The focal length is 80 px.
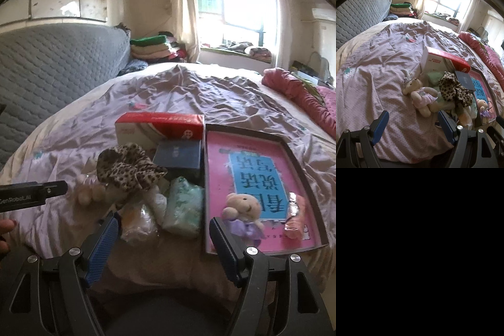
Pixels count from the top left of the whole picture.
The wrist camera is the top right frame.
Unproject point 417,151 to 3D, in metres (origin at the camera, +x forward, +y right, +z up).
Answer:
(0.129, -0.003, -0.148)

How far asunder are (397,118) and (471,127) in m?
0.184

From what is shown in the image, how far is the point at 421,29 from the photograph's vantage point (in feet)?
1.792

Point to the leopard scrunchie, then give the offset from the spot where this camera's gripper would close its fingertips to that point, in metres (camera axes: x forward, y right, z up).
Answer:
(454,90), offset (0.039, 0.089, 0.031)

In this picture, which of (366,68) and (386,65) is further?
(386,65)

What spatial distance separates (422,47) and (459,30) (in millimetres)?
2987

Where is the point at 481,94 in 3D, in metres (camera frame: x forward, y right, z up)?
(0.304, 0.310, -0.043)

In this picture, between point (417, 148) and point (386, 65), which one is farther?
point (386, 65)

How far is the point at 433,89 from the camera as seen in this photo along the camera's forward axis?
7.46 inches

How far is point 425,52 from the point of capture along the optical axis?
0.837 feet

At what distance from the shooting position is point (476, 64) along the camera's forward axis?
0.540m

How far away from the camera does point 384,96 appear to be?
0.579ft

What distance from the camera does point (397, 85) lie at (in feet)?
0.668

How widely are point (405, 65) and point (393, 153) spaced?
0.260 m

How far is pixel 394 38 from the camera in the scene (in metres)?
0.385

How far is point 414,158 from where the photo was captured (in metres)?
0.122

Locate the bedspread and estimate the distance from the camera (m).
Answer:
(365, 77), 0.189 m

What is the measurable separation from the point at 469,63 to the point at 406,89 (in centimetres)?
47.9
